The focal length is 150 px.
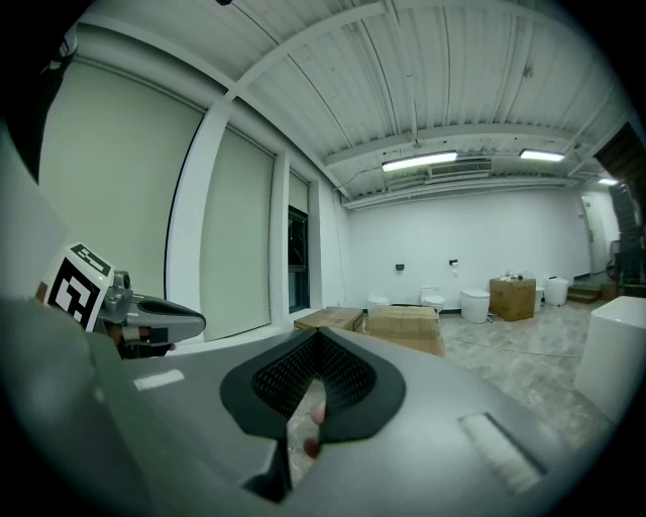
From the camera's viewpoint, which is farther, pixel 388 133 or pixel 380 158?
pixel 380 158

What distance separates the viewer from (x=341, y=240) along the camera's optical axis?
290.4 cm

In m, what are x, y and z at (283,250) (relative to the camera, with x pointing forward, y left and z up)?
(1.548, 0.393, 0.041)

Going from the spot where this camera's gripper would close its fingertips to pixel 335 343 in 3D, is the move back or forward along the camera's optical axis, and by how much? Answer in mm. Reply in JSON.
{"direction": "back", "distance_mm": 19}

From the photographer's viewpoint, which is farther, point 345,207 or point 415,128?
point 345,207

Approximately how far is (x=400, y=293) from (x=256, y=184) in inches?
118.05

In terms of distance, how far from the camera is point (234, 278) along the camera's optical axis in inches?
48.39

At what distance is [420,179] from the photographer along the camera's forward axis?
2394mm

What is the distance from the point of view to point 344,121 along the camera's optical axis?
1.543 metres

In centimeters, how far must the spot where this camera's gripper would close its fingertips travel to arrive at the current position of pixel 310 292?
219.2

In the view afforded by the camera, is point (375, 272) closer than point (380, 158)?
No

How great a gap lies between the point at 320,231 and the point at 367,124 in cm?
161.4

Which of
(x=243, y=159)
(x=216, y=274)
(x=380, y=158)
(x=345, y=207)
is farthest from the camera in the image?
(x=345, y=207)

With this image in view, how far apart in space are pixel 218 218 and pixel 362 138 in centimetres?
207.8

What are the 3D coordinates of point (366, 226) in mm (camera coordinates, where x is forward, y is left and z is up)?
(3221, -995, 615)

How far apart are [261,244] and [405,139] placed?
2222 millimetres

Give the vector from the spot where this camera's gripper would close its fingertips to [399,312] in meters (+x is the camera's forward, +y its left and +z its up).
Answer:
(0.969, -0.615, -0.397)

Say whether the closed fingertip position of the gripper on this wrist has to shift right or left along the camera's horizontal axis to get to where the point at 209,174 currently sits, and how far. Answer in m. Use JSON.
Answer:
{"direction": "left", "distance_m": 0.831}

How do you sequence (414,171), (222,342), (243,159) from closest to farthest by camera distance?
(222,342), (243,159), (414,171)

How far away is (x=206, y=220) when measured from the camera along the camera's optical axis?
103.3 centimetres

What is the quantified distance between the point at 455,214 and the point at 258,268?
348.4 cm

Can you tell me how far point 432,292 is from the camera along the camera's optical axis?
230.3 cm

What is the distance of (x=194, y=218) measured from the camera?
0.835m

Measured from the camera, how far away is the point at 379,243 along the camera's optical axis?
306.5cm

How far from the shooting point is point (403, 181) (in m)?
2.571

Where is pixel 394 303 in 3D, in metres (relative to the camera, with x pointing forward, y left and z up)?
(2.797, -1.452, -0.968)

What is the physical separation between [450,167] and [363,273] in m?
2.566
